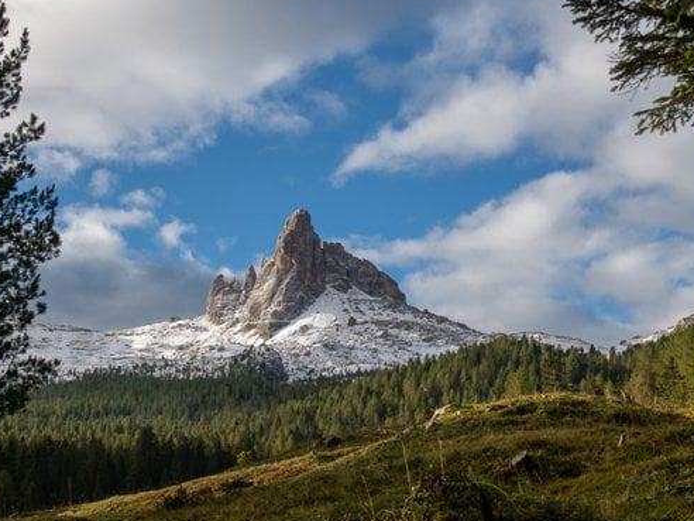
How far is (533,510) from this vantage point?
4863mm

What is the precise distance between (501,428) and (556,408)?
232cm

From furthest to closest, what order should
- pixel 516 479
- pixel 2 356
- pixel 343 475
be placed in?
pixel 2 356, pixel 343 475, pixel 516 479

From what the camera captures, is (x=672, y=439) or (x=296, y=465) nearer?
(x=672, y=439)

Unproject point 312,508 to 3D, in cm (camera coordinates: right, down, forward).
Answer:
(-64, 481, 1242)

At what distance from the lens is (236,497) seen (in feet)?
52.5

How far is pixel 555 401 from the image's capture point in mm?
19521

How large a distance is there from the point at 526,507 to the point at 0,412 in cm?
2255

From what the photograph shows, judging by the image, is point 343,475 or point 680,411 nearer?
point 343,475

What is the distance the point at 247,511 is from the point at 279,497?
0.84m

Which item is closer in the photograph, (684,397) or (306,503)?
(306,503)

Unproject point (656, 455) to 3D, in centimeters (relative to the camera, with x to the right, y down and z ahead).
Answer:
(583, 367, 1141)

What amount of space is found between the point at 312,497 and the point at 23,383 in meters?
14.4

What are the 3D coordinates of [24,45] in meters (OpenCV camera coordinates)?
(-11.31, -7.60, 23.77)

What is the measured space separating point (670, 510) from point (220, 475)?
17.1m

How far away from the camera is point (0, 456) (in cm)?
2488

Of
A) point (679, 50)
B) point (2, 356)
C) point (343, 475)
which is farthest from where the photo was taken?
point (2, 356)

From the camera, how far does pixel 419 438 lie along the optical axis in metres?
18.7

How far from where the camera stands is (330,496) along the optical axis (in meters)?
13.6

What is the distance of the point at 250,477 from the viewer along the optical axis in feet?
62.5

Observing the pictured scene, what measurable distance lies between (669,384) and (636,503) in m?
76.3

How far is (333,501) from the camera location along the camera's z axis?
1302cm

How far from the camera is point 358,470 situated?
15050 millimetres
